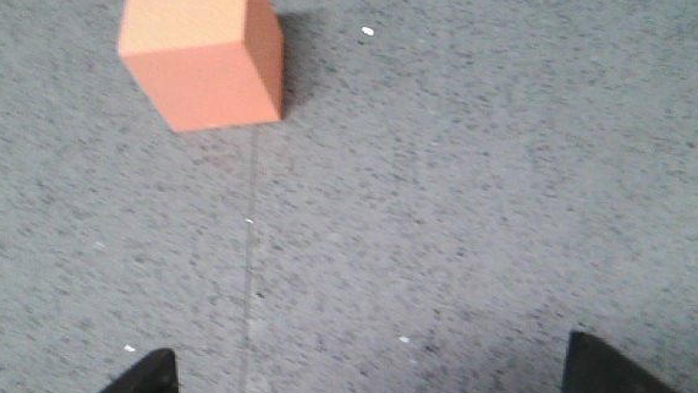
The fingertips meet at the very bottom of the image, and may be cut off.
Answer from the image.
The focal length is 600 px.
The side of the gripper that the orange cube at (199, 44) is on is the left.
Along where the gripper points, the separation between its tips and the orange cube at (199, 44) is 0.187 meters.
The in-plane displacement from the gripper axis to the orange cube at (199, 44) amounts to 0.077 meters left and 0.049 meters up.
